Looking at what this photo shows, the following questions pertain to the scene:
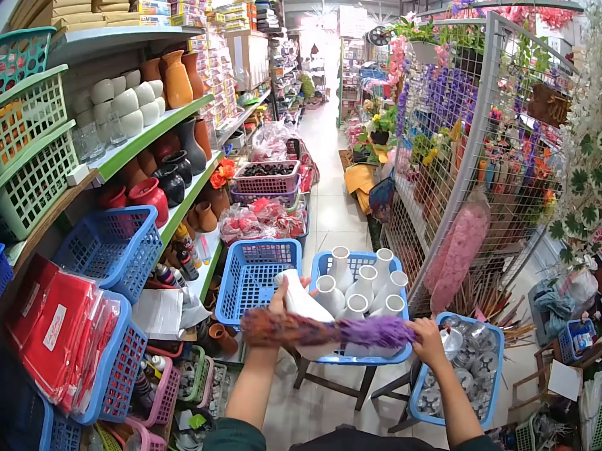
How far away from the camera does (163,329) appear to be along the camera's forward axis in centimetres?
69.6

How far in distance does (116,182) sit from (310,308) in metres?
0.794

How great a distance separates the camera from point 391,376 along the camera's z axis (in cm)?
129.7

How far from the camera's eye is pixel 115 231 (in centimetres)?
70.4

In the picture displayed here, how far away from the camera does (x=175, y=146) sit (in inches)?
41.44

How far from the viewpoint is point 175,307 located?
29.75 inches

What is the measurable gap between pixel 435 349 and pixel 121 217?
980 mm

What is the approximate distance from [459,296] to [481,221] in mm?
559

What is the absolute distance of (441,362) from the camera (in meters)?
0.394

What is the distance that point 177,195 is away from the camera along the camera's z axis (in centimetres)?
91.8

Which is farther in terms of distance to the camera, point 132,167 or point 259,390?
point 132,167

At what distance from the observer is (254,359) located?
0.434 m

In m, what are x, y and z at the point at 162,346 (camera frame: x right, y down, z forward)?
(-0.535, 0.466, 0.757)

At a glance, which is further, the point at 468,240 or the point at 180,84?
the point at 180,84

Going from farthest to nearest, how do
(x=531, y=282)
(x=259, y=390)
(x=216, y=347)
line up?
(x=531, y=282) > (x=216, y=347) > (x=259, y=390)

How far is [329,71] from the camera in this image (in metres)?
5.652

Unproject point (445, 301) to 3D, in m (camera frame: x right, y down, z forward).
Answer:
(0.685, 0.370, 0.992)

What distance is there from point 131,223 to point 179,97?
587 millimetres

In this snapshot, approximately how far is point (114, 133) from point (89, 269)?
0.491 metres

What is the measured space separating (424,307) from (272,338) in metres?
1.312

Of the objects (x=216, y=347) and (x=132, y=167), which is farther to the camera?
(x=216, y=347)

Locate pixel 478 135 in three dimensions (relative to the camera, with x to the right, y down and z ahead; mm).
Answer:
(589, -299, 624)

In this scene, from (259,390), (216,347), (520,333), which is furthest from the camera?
(216,347)
